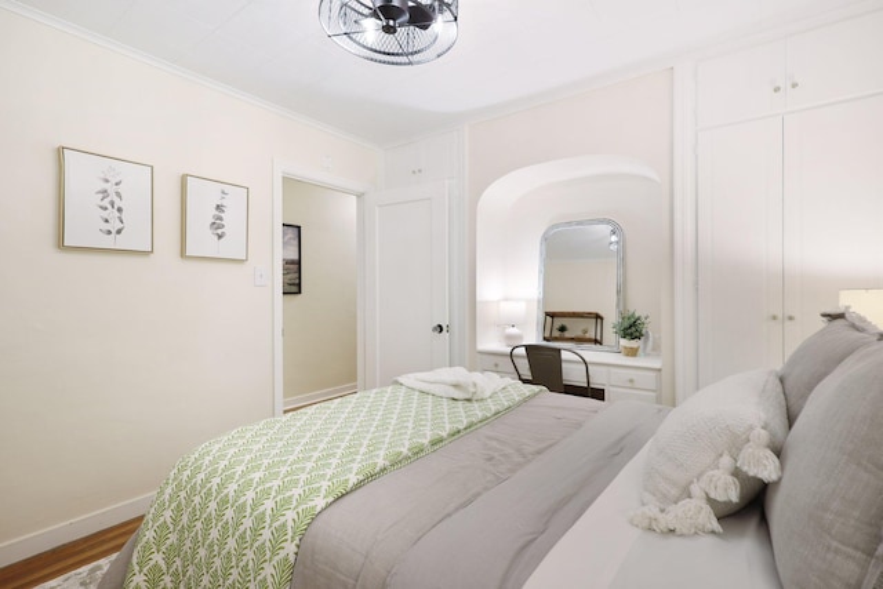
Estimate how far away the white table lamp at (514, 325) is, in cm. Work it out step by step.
Endpoints: (512, 299), (512, 345)
True span ≈ 38.9 cm
Apparent span = 345 − 299 = 46 px
Focal length ≈ 430 px
Distance from the camera = focal length × true span / apparent span = 430 × 38.9 / 46 = 363.6 cm
